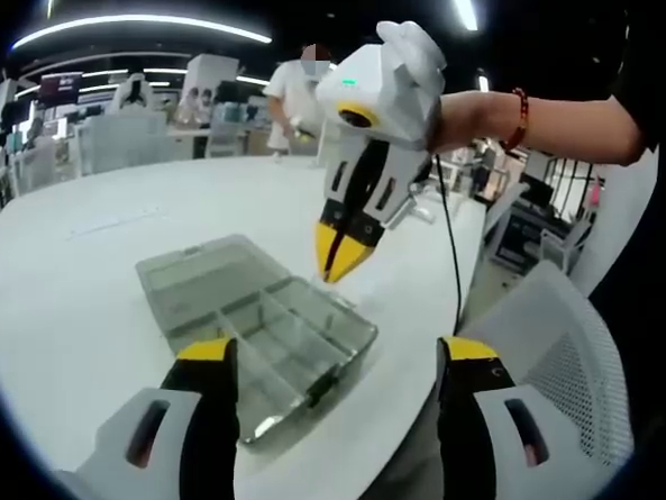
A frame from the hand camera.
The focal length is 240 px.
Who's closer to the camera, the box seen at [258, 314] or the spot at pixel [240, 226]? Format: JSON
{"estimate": "box seen at [258, 314]"}
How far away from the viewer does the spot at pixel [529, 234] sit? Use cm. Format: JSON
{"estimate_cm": 215.5}
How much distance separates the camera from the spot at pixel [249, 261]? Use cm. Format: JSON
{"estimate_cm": 29.7}
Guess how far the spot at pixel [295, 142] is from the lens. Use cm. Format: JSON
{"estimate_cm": 149.3}
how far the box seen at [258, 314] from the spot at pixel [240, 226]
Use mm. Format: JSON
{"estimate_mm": 261}
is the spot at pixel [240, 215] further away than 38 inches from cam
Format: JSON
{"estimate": false}
